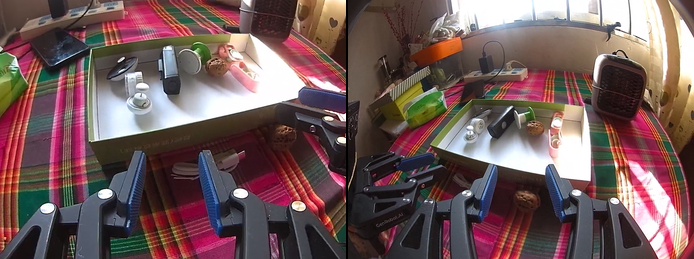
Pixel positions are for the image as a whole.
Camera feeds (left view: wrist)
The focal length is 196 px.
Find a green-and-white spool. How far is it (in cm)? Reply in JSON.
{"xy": [195, 55], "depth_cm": 22.9}
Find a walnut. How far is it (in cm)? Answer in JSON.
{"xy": [216, 66], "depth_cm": 23.1}
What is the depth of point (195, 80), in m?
0.24
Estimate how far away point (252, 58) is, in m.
0.29
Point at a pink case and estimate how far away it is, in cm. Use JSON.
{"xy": [241, 69], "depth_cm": 25.2}
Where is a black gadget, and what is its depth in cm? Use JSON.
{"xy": [169, 69], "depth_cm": 21.2}
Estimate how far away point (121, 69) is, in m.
0.22
